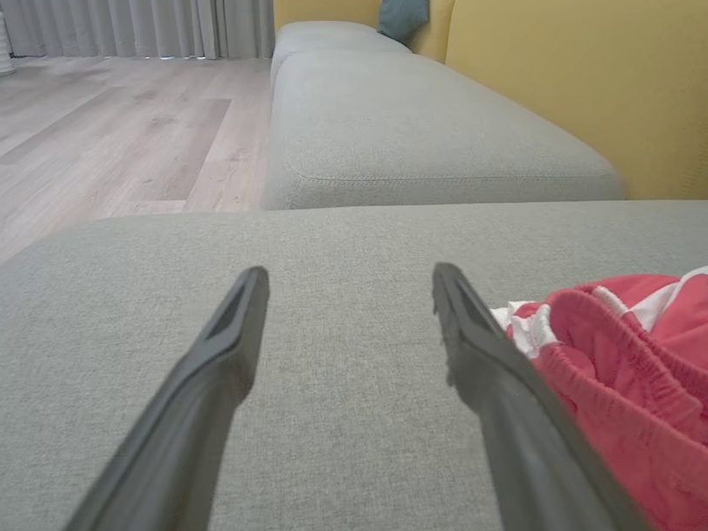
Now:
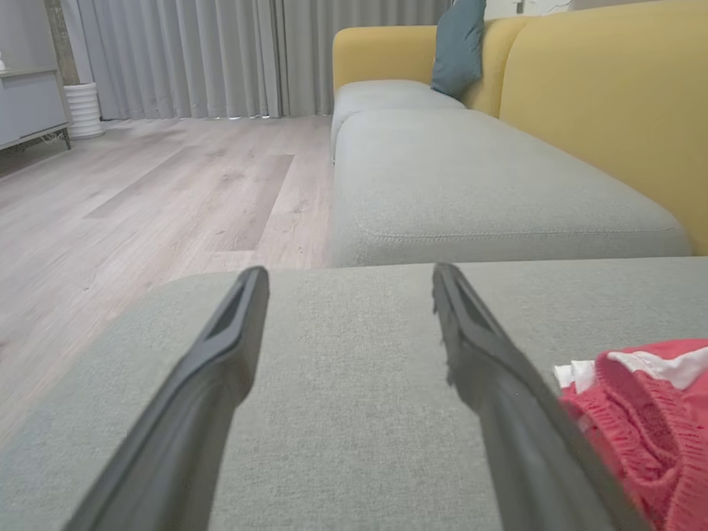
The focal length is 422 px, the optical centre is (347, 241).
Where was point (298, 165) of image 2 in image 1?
[236, 110]
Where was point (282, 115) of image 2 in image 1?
[219, 56]
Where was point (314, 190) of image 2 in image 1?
[252, 137]
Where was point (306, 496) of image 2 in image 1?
hidden
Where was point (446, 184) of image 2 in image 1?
[386, 125]
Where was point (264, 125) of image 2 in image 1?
[199, 67]
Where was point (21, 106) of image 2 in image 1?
out of view
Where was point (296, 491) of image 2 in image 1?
hidden
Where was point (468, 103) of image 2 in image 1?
[415, 47]
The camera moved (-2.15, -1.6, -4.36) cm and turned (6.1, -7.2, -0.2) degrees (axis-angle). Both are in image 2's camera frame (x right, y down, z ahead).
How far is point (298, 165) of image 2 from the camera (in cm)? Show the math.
In image 1: (236, 110)
Lens distortion: small
Without the rotation = (236, 110) rotated by (-6.1, 7.2, 0.2) degrees = (294, 160)
Shift in y = 160 - 165 = -5 px, too small to triangulate
Estimated depth: about 221.9 cm
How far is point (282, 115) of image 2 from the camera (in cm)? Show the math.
In image 1: (219, 56)
Lens distortion: small
Without the rotation = (219, 56) rotated by (-6.1, 7.2, 0.2) degrees = (279, 111)
Shift in y = 111 - 115 = -4 px, too small to triangulate
Estimated depth: about 367.3 cm
